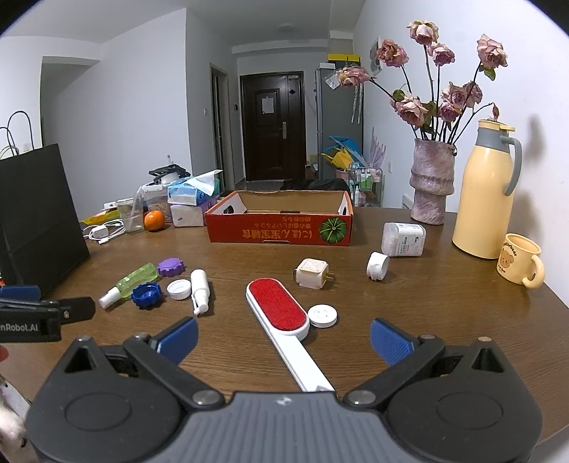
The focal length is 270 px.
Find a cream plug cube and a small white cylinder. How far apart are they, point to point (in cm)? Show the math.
Cream plug cube: at (313, 272), depth ≈ 41.9 cm
Small white cylinder: at (377, 266), depth ≈ 42.6 cm
Gap across the image ≈ 11.1 cm
Depth gap = 42.6 − 41.9 = 0.7 cm
Distance = √(gap across the image² + depth gap²) = √(11.1² + 0.7²) = 11.1 cm
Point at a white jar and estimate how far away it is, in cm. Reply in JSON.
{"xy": [403, 240], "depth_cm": 49.4}
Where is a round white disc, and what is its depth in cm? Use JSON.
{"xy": [323, 315], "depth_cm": 35.7}
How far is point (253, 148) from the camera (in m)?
4.738
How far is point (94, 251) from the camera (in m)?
0.616
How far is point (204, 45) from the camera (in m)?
2.572
